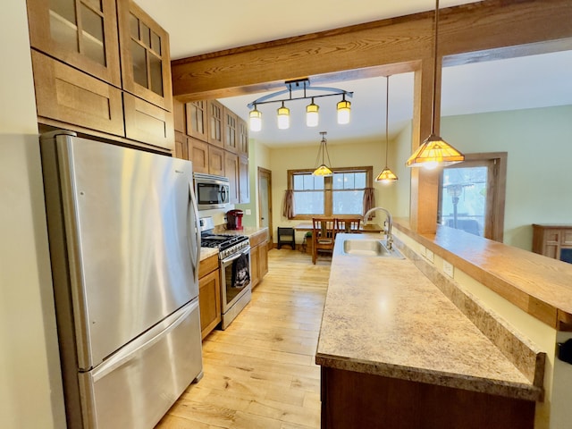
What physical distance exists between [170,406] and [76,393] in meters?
0.63

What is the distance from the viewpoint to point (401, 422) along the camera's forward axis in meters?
0.85

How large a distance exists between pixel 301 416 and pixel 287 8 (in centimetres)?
265

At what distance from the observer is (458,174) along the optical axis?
4027mm

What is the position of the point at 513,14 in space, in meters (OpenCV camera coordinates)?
(1.44, -1.27, 1.51)

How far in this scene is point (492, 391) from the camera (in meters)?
0.71

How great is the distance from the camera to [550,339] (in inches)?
25.4

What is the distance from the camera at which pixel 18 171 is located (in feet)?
3.24

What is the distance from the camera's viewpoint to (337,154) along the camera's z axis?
237 inches

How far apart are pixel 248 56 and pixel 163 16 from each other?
25.2 inches

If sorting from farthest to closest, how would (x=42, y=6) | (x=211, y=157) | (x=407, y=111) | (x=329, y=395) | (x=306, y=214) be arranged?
1. (x=306, y=214)
2. (x=407, y=111)
3. (x=211, y=157)
4. (x=42, y=6)
5. (x=329, y=395)

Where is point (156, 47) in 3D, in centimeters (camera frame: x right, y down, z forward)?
(-95, -123, 176)

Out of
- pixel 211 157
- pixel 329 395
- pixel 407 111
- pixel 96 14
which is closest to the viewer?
pixel 329 395

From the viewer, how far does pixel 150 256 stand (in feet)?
4.51

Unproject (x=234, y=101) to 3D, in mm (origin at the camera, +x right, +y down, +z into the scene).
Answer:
(-689, -1516, 3193)

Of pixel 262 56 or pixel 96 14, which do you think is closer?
pixel 96 14

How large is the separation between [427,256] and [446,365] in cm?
99

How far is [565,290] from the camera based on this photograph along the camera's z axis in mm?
742

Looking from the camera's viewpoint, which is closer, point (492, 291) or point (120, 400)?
point (492, 291)

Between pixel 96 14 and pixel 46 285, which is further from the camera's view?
pixel 96 14

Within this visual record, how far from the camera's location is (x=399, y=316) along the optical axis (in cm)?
107

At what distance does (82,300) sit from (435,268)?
184 cm

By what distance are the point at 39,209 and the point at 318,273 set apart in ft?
12.3
